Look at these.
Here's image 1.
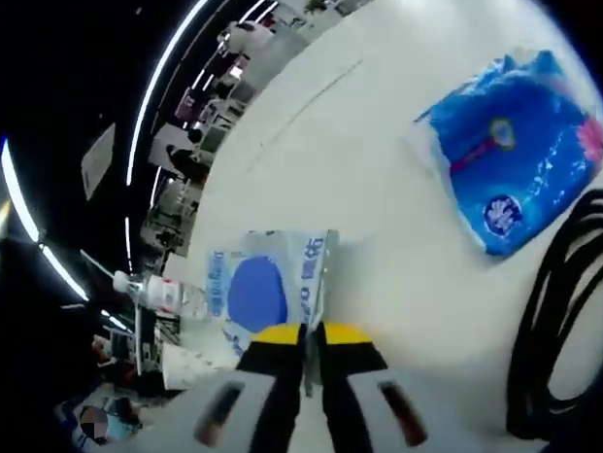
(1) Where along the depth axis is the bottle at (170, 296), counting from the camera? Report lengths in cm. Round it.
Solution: 26 cm.
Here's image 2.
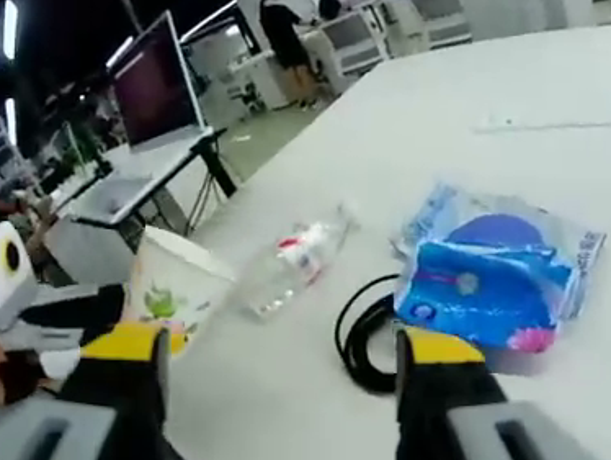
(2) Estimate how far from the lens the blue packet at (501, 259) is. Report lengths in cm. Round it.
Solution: 24 cm.
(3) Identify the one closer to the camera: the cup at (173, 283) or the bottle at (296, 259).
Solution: The cup.
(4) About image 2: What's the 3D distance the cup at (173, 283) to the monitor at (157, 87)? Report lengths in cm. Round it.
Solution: 55 cm.
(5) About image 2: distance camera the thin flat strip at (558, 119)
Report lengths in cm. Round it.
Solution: 40 cm.
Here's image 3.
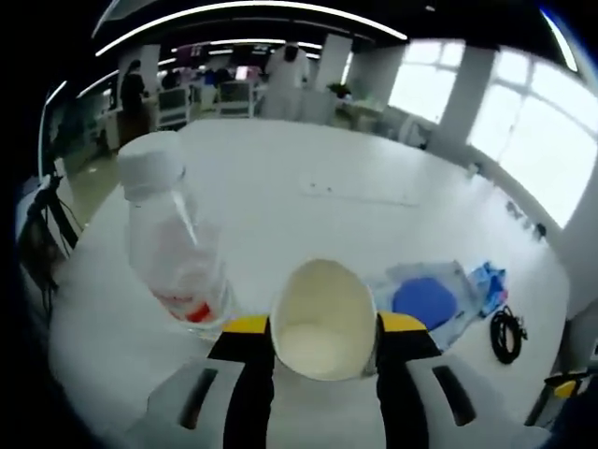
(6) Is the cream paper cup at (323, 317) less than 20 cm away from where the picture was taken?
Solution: Yes.
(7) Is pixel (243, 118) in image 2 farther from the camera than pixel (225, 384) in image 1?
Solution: Yes.
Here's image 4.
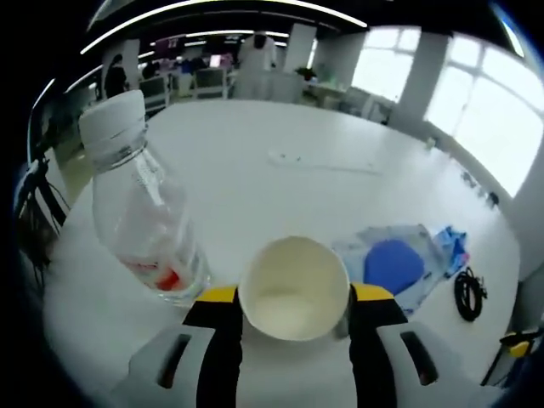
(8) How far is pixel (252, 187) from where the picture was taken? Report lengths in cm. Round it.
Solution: 28 cm.
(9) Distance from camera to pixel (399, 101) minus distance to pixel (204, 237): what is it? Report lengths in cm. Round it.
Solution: 206 cm.
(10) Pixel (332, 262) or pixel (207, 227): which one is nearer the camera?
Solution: Pixel (332, 262).
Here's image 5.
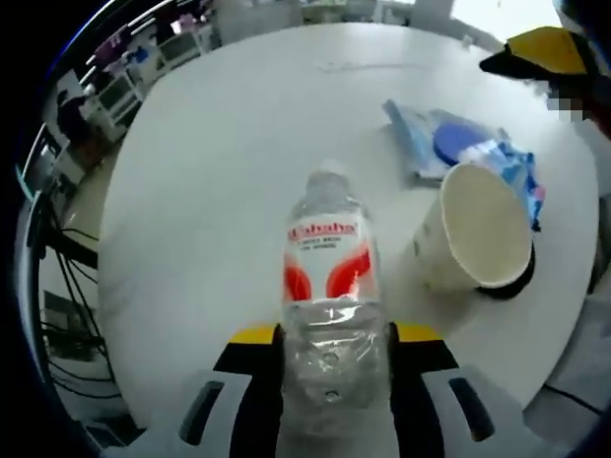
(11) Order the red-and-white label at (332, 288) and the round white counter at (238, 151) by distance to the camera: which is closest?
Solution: The red-and-white label.
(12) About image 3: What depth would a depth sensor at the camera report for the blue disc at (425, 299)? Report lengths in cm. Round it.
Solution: 22 cm.
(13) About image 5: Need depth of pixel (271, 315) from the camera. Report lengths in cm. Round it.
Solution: 15 cm.
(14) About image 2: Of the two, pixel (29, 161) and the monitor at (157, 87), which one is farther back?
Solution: Pixel (29, 161).
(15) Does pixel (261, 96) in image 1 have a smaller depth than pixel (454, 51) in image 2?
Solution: Yes.
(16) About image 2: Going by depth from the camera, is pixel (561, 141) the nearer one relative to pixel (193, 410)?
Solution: No.
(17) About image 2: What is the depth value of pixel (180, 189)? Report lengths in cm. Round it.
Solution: 200 cm.
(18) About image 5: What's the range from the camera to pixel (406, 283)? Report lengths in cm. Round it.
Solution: 14 cm.
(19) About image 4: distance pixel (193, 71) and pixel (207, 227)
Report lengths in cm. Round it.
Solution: 241 cm.
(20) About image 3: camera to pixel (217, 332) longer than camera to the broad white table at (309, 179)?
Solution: No.
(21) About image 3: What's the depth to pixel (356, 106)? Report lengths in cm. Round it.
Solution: 287 cm.
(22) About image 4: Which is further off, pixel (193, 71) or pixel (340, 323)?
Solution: Pixel (193, 71).
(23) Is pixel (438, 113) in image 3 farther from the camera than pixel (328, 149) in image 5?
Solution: Yes.
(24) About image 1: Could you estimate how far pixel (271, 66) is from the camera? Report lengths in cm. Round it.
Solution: 89 cm.
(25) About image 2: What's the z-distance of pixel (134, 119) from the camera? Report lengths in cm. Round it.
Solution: 72 cm.
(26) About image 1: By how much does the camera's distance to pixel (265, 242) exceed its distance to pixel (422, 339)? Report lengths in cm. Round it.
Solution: 11 cm.
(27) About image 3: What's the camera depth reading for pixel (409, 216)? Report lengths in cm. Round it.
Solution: 39 cm.
